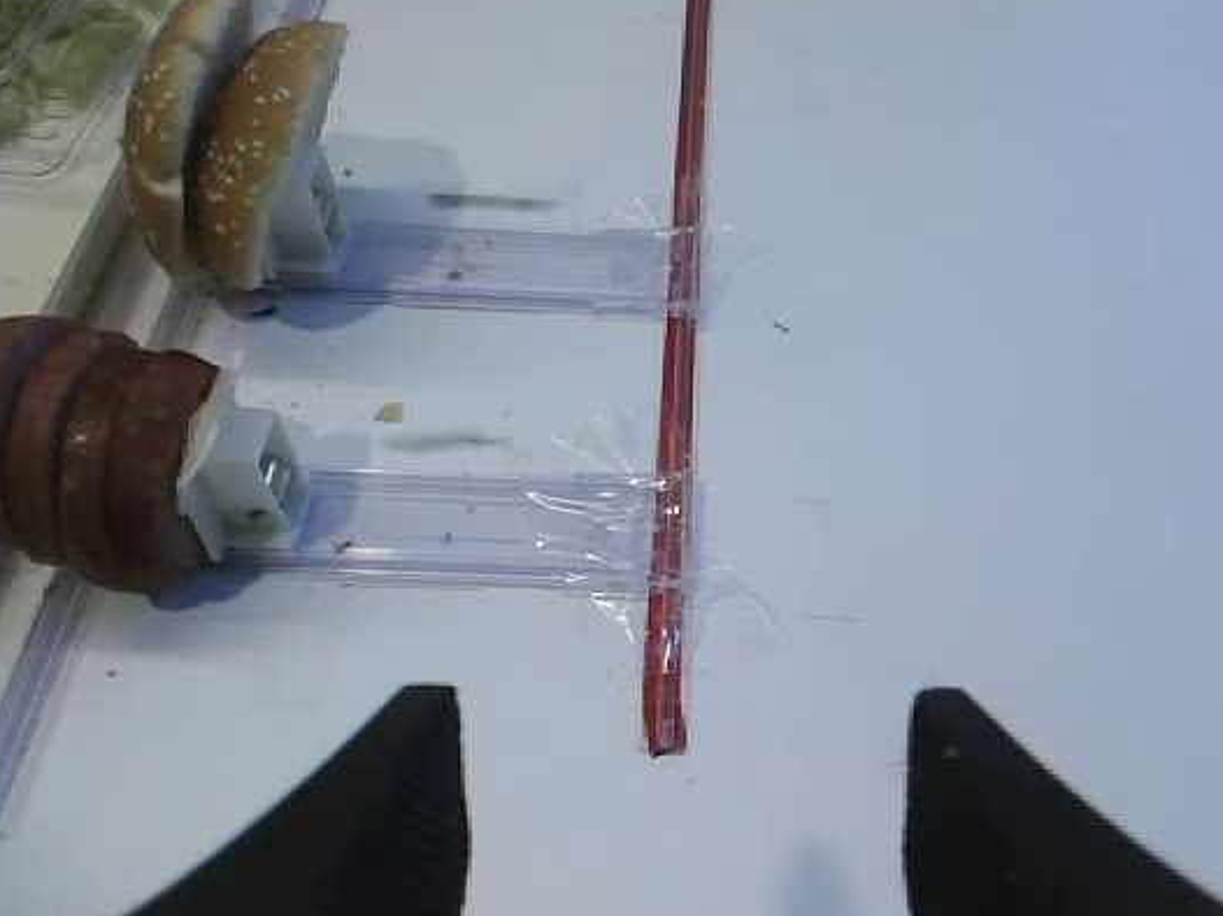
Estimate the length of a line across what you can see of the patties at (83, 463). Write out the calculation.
Real span ≈ 6.3 cm
Endpoints: (54, 566), (121, 334)
Span in pixels = √((121 - 54)² + (566 - 334)²) = 241 px
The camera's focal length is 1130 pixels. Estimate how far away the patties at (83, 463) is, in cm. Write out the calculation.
Depth = focal length · real span / span in pixels = 1130 · 6.3 / 241 = 29.5 cm
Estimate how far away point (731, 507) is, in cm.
34.4
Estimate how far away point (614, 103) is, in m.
0.456
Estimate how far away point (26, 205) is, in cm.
40.5
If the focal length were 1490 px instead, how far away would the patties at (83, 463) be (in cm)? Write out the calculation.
Depth = focal length · real span / span in pixels = 1490 · 6.3 / 241 = 39.0 cm
